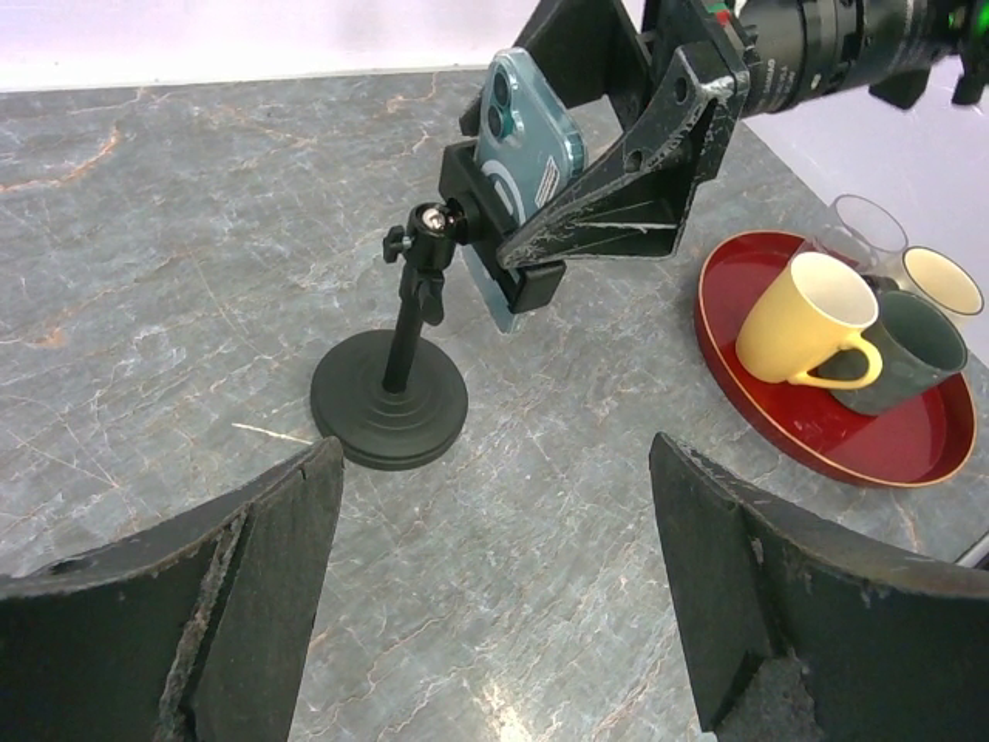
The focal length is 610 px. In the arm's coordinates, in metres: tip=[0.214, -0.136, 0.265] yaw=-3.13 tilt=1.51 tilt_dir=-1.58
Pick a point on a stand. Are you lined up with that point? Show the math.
Stand: at (390, 393)
Where the gripper would land if lowered straight down: (388, 655)
Offset right in the picture: about -0.019 m
Offset up in the picture: about 0.166 m
Picture right, in the arm's axes = (cos(yaw), sin(yaw)) = (cos(-3.13), sin(-3.13)) = (-1.000, -0.012)
Picture up, in the arm's axes = (-sin(yaw), cos(yaw)) = (0.012, -1.000)
Move = offset right * picture right + offset up * picture up = -0.019 * (-1.000, -0.012) + 0.166 * (0.012, -1.000) = (0.021, -0.166) m
Target = tip + move = (0.214, -0.136) + (0.021, -0.166) = (0.235, -0.302) m
Length of the move = sqrt(0.021^2 + (-0.166)^2) = 0.167 m
Lined up (within 0.02 m)? 0.167 >= 0.02, so no
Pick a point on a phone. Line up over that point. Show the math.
Phone: at (530, 150)
Where the gripper would land if lowered straight down: (388, 655)
Offset right in the picture: about 0.020 m
Offset up in the picture: about 0.163 m
Picture right, in the arm's axes = (cos(yaw), sin(yaw)) = (cos(-3.13), sin(-3.13)) = (-1.000, -0.012)
Picture up, in the arm's axes = (-sin(yaw), cos(yaw)) = (0.012, -1.000)
Move = offset right * picture right + offset up * picture up = 0.020 * (-1.000, -0.012) + 0.163 * (0.012, -1.000) = (-0.018, -0.163) m
Target = tip + move = (0.214, -0.136) + (-0.018, -0.163) = (0.196, -0.299) m
Length of the move = sqrt((-0.018)^2 + (-0.163)^2) = 0.164 m
Already lined up (within 0.02 m)? 0.164 >= 0.02, so no
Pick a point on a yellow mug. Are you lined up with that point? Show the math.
Yellow mug: at (812, 316)
Where the gripper would land if lowered straight down: (388, 655)
Offset right in the picture: about 0.298 m
Offset up in the picture: about 0.245 m
Picture right, in the arm's axes = (cos(yaw), sin(yaw)) = (cos(-3.13), sin(-3.13)) = (-1.000, -0.012)
Picture up, in the arm's axes = (-sin(yaw), cos(yaw)) = (0.012, -1.000)
Move = offset right * picture right + offset up * picture up = 0.298 * (-1.000, -0.012) + 0.245 * (0.012, -1.000) = (-0.295, -0.249) m
Target = tip + move = (0.214, -0.136) + (-0.295, -0.249) = (-0.081, -0.385) m
Length of the move = sqrt((-0.295)^2 + (-0.249)^2) = 0.386 m
Lined up (within 0.02 m)? 0.386 >= 0.02, so no
